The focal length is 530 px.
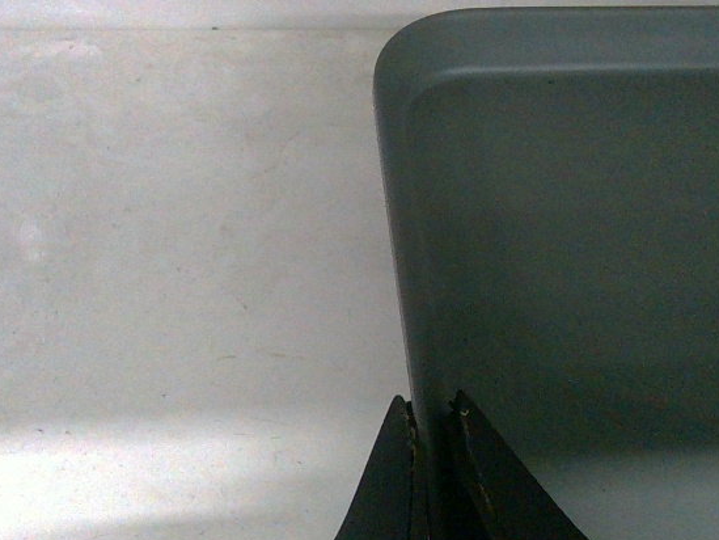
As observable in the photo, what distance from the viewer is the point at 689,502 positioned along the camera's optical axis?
0.316 feet

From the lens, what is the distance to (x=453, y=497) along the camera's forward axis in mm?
87

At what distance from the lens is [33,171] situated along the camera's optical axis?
8.98 inches

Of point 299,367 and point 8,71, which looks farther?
point 8,71

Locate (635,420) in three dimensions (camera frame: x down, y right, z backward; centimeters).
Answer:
(3.0, 5.6, -10.3)

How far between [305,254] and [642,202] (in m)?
0.114

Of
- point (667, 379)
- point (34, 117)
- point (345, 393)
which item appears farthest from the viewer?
point (34, 117)

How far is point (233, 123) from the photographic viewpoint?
0.247 m

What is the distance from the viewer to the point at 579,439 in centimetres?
10.0

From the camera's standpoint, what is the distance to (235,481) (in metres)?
0.149

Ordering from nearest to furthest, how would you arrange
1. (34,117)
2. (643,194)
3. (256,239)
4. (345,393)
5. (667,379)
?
(667,379), (643,194), (345,393), (256,239), (34,117)

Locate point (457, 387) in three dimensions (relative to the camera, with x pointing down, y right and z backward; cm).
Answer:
(2.4, 2.0, -10.7)

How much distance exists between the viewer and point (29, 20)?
27.6cm

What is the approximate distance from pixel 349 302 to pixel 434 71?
0.080m

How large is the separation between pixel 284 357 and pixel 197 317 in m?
0.035

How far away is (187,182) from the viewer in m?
0.224

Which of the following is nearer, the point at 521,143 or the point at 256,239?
the point at 521,143

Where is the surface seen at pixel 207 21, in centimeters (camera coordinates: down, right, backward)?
(-13.0, -8.0, -28.4)

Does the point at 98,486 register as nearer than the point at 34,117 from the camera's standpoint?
Yes

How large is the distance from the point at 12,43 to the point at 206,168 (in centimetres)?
13.9

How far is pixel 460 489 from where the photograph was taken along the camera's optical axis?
3.19 inches

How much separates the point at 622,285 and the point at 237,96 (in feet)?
0.663

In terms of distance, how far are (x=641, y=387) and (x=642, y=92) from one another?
0.103 m
